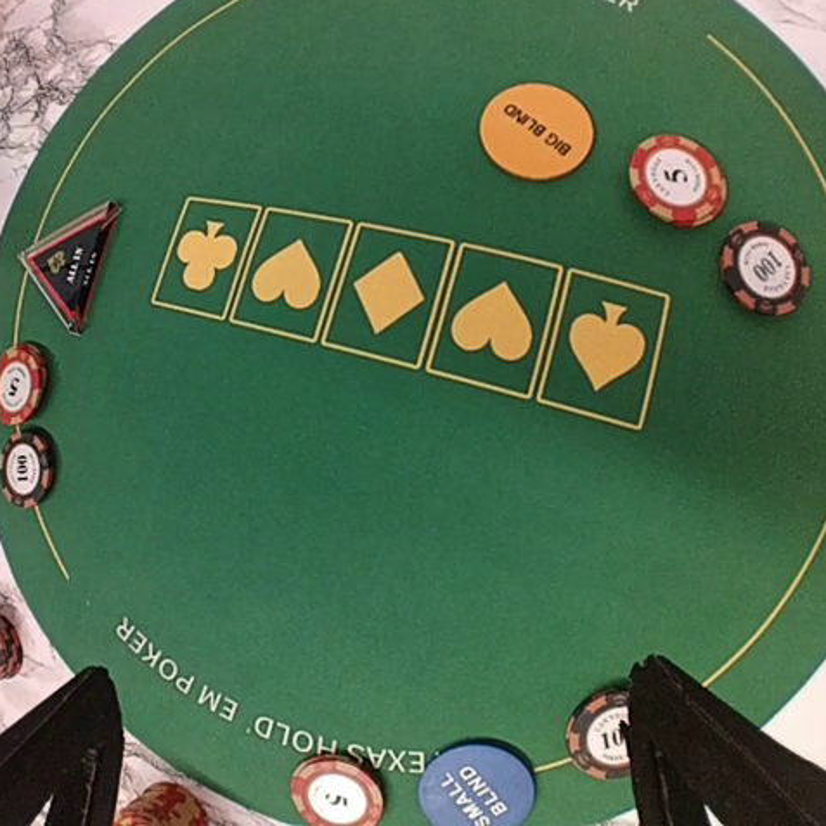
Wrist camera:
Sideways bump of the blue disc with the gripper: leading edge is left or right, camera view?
right
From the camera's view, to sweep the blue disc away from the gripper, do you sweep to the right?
yes
